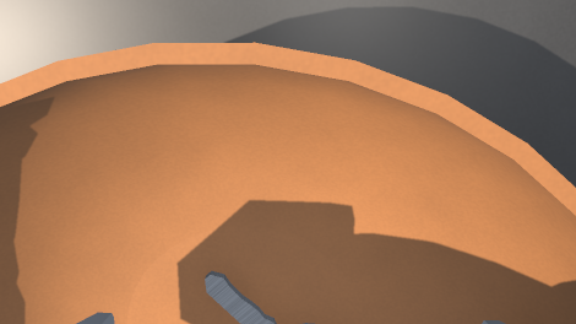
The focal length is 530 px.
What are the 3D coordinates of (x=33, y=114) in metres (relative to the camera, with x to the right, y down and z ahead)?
(-0.044, -0.008, 0.091)

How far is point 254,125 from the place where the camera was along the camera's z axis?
0.112 m

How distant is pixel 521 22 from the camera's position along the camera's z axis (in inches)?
4.79

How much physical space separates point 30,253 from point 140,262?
26 mm

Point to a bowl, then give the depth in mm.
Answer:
[254, 208], 130 mm

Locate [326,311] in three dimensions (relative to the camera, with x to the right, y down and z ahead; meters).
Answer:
(0.010, 0.040, 0.140)

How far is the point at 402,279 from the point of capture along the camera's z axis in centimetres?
13.5

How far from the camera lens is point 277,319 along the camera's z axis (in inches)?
5.53

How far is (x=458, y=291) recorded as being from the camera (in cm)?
12.8

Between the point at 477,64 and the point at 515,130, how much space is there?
0.063 ft

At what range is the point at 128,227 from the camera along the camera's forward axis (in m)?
0.132

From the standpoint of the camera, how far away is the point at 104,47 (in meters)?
0.124

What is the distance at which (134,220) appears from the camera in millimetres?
131

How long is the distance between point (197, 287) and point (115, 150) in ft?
0.149
